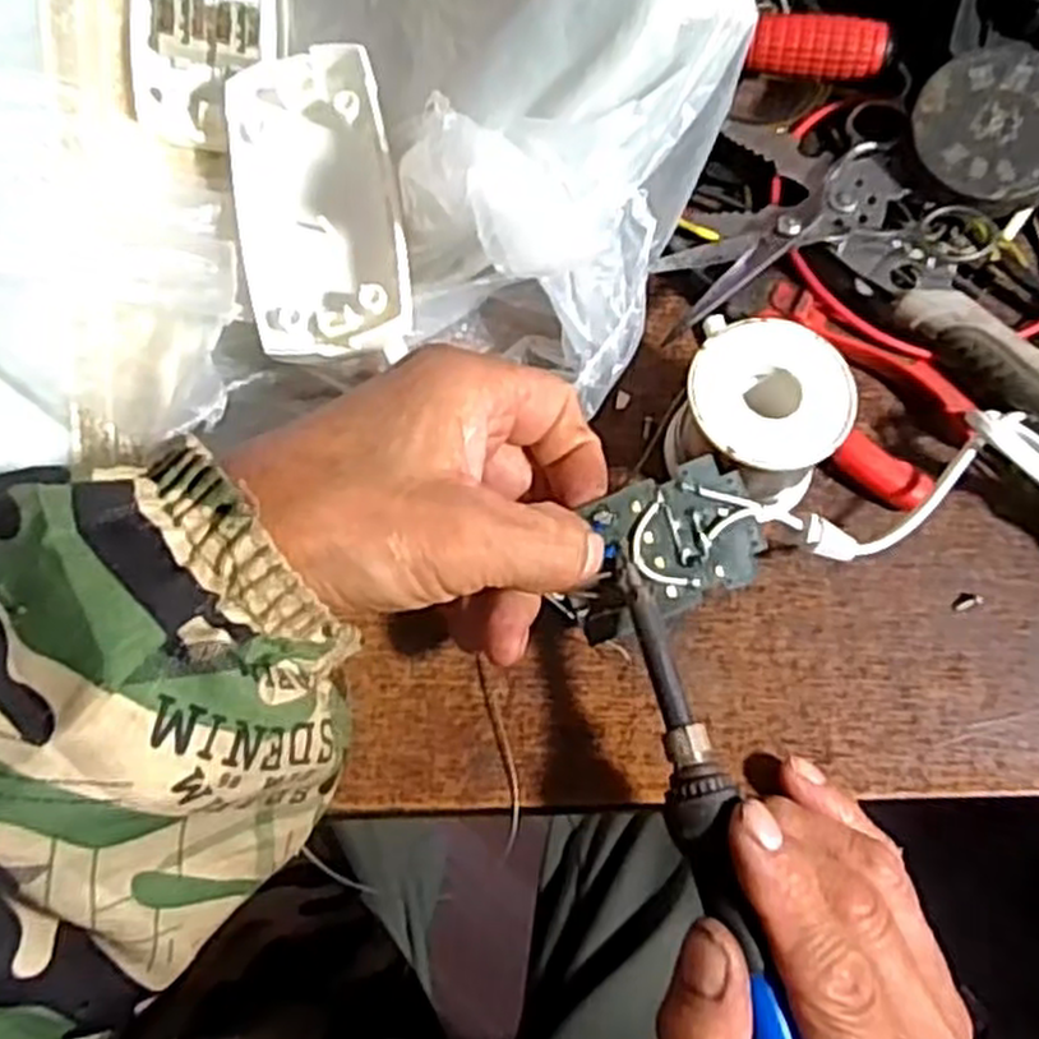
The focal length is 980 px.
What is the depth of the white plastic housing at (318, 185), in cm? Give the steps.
Opposite edges: (301, 51), (340, 363)
True span ~ 10.5 cm
Apparent span = sqrt((340 - 301)**2 + (363 - 51)**2) = 314 px
Distance from the camera = focal length * true span / apparent span = 980 * 10.5 / 314 = 32.8 cm
